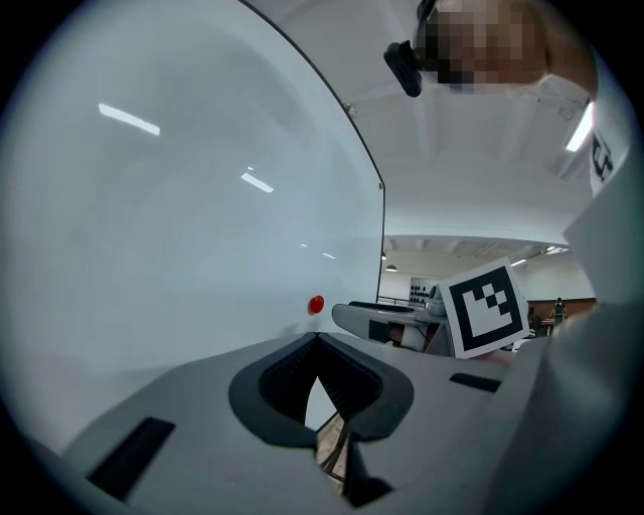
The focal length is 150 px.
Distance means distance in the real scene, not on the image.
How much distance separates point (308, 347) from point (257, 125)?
22.6 cm

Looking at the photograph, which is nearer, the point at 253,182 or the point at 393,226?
the point at 253,182

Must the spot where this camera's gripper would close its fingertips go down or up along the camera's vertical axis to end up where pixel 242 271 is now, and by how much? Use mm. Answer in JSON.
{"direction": "up", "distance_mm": 40}

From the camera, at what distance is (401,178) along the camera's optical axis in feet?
8.30

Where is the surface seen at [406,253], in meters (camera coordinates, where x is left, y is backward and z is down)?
(-3.365, -5.565, -0.123)

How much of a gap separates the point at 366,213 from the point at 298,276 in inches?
12.34

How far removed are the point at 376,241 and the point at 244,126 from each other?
19.35 inches

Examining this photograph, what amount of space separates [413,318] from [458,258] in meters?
6.60

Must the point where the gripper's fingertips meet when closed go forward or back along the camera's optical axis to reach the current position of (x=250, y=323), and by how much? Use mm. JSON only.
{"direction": "forward", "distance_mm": 34}

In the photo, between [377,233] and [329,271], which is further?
[377,233]

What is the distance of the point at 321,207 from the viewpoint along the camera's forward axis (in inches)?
9.48

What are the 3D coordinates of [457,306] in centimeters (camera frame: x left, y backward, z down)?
(-10.2, -8.8, 3.7)

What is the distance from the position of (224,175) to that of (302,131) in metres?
0.15

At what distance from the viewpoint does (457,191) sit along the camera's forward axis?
1979 millimetres

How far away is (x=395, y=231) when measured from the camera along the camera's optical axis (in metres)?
2.46

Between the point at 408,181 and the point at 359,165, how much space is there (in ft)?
9.30

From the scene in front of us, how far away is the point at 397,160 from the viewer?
2410mm

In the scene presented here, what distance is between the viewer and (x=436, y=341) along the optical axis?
3.86 inches

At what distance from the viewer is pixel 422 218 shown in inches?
88.90

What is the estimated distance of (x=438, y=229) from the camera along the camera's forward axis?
2.07m

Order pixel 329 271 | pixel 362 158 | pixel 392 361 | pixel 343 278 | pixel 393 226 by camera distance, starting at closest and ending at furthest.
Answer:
1. pixel 392 361
2. pixel 329 271
3. pixel 343 278
4. pixel 362 158
5. pixel 393 226

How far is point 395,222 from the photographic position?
2499 mm

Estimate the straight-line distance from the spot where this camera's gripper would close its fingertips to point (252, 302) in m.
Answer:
0.09

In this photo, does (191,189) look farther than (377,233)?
No

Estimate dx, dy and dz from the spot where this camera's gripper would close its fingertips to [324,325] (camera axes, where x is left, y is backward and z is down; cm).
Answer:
(0.2, -14.9, 7.0)

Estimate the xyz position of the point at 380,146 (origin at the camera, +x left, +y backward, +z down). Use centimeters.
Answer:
(-105.4, -223.1, -195.9)

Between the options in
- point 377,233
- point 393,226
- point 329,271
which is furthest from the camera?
point 393,226
